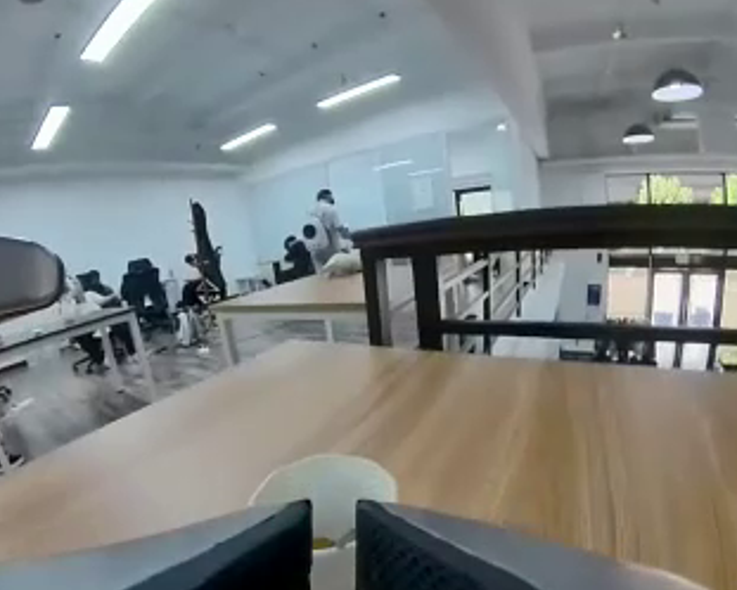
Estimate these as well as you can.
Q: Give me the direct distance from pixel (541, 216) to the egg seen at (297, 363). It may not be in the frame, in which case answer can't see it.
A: can't see it
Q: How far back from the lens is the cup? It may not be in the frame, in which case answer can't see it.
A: approximately 0.8 feet
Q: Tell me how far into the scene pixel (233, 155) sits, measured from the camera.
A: approximately 20.7 feet
